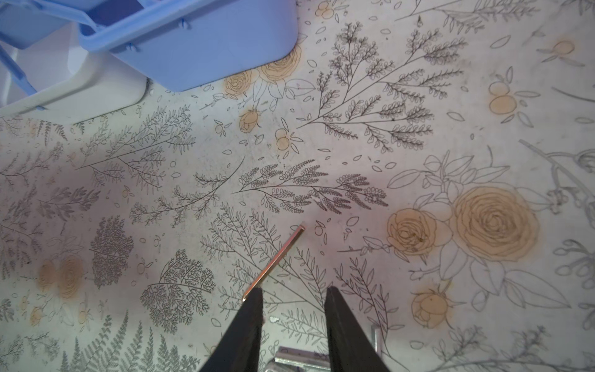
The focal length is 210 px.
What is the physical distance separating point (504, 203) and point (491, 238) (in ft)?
0.07

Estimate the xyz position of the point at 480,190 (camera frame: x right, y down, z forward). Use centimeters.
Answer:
(10.7, 0.5, 12.0)

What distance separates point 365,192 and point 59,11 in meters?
0.23

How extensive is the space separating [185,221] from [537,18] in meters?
0.28

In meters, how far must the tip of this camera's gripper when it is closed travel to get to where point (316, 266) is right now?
0.05

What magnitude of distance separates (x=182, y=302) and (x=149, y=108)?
7.16 inches

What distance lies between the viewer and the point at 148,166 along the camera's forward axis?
0.20 metres

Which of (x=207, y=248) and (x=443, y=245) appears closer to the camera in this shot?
(x=443, y=245)

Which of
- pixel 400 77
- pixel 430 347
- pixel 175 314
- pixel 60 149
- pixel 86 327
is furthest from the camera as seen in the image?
pixel 60 149

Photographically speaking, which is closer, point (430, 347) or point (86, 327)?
point (430, 347)

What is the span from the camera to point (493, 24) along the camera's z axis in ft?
0.44

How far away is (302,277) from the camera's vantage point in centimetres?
14.2

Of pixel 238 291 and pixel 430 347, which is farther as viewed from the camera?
pixel 238 291

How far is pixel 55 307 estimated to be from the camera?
0.693 feet

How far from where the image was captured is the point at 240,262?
158 millimetres

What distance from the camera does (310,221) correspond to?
5.79 inches

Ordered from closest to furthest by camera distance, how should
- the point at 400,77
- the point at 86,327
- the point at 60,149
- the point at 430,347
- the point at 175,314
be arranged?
1. the point at 430,347
2. the point at 400,77
3. the point at 175,314
4. the point at 86,327
5. the point at 60,149

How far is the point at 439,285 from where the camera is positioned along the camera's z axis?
0.388 ft

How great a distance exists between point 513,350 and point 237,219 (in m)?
0.17

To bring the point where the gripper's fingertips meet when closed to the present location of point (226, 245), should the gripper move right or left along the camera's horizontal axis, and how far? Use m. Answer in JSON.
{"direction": "left", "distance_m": 0.053}

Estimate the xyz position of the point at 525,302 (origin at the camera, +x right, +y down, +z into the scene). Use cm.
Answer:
(11.8, 5.8, 10.6)

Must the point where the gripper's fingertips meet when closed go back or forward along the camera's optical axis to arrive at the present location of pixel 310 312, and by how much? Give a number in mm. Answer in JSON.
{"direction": "forward", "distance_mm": 42}

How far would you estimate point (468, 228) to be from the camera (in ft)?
0.39

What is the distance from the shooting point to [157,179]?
198 mm

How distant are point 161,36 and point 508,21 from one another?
22.5cm

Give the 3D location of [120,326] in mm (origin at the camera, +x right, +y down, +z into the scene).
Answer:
(-152, 119, 182)

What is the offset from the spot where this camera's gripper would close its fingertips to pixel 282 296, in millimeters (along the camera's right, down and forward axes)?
(-8, 24, 50)
